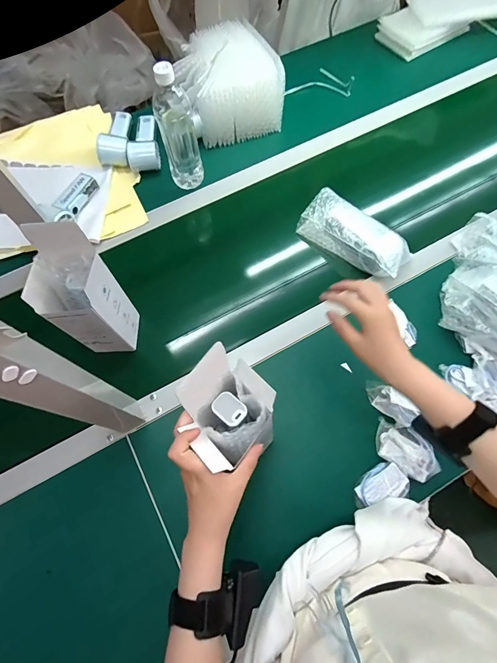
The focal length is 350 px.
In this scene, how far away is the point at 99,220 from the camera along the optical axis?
0.687 m

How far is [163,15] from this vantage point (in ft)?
4.039

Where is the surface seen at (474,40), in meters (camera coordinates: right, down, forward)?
(0.560, -0.721, 0.856)

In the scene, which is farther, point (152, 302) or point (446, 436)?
point (152, 302)

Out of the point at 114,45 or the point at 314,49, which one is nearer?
the point at 314,49

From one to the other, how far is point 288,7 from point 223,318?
86.9 cm

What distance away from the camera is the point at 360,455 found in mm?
551

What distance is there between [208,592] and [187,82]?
2.821 ft

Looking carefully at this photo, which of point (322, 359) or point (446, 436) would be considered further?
point (322, 359)

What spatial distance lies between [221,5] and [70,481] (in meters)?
1.708

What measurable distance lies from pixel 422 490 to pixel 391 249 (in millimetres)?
383

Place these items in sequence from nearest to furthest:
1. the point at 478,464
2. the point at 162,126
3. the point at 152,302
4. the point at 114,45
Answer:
1. the point at 478,464
2. the point at 162,126
3. the point at 152,302
4. the point at 114,45

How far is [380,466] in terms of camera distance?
504 millimetres

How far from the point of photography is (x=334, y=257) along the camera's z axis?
2.190 ft

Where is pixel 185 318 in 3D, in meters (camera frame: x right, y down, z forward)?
(-0.187, -0.037, 1.024)

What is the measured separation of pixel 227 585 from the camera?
0.356 m

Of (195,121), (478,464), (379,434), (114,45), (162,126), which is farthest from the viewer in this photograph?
(114,45)

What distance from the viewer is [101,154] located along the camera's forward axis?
0.710 meters

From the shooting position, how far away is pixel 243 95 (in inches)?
26.72

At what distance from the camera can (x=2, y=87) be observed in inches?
46.80

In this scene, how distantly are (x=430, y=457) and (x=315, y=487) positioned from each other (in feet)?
0.585

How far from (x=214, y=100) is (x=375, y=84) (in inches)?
21.04

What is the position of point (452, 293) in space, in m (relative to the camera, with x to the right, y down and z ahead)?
(0.336, -0.063, 0.570)
